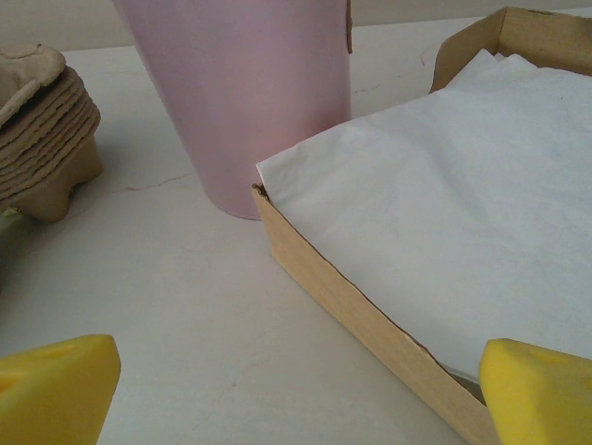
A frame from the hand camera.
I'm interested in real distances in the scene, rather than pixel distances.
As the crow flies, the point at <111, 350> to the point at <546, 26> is 28.0 cm.
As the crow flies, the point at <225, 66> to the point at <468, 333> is 13.8 cm.
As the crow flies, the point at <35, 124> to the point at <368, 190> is 18.6 cm.
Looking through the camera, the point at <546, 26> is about 22.1 cm away.
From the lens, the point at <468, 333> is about 12.6 cm away.
